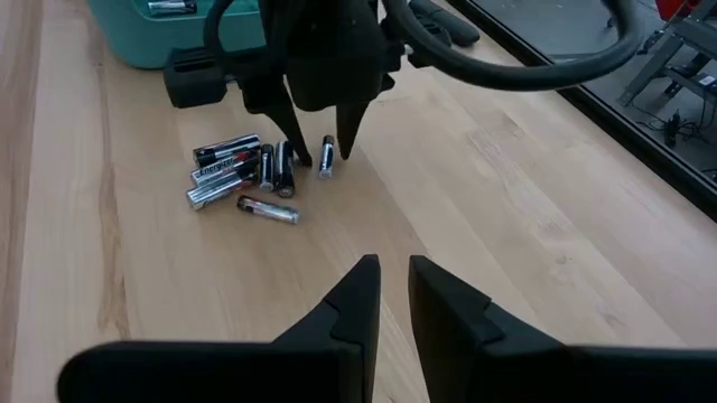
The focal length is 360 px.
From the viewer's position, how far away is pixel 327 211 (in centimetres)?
26.9

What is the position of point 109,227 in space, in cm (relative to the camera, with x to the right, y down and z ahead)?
(-16.0, 1.5, 22.7)

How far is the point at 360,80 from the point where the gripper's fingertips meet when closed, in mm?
113

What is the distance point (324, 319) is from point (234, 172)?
219 millimetres

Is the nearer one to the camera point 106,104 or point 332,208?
point 332,208

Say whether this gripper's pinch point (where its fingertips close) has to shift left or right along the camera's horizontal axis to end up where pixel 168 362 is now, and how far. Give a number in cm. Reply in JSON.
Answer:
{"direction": "left", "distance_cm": 2.9}

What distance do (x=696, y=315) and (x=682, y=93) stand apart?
3506 mm

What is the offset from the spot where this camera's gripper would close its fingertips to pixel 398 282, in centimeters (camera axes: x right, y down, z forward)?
(1.4, 3.4, 13.3)

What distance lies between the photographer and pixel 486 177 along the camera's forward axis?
0.328 m

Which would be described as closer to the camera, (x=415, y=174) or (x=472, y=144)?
(x=415, y=174)

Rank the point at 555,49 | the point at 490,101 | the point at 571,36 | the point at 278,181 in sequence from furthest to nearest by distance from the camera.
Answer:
the point at 571,36 > the point at 555,49 > the point at 490,101 > the point at 278,181

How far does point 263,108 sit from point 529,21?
12.458 feet

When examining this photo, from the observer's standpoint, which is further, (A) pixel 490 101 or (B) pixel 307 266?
(A) pixel 490 101

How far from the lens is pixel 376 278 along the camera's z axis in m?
0.086

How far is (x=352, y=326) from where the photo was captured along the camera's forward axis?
0.204ft

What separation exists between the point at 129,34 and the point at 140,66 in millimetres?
33

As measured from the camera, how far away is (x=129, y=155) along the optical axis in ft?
0.877

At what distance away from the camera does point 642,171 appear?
385 millimetres

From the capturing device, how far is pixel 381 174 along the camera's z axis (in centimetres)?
30.5

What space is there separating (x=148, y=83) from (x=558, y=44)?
3.594 m

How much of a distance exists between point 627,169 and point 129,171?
0.468 metres

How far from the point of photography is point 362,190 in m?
0.289

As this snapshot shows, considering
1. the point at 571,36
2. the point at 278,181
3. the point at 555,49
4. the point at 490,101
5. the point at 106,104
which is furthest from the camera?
the point at 571,36

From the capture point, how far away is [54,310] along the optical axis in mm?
191

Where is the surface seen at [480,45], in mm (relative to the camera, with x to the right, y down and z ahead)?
(168, -225, 510)

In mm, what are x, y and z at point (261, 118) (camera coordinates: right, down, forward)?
(-89, -76, 321)

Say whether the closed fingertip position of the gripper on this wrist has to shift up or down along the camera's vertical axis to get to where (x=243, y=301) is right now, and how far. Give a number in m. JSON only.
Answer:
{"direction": "down", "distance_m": 0.039}
